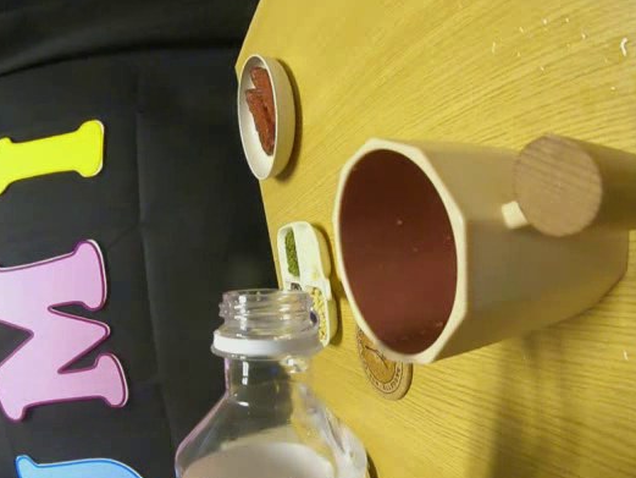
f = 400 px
what depth is the spot at (509, 340) at
Use m.
0.219 m
Camera distance of the spot at (154, 60) in m?
0.847 m
Is the separation between the spot at (116, 150) and the camera under 0.4 m? True or false?
false
For this image, determine the depth of the spot at (507, 471). Use m.
0.208 m
How far back from the lens is the spot at (181, 99) in m?
0.828 m
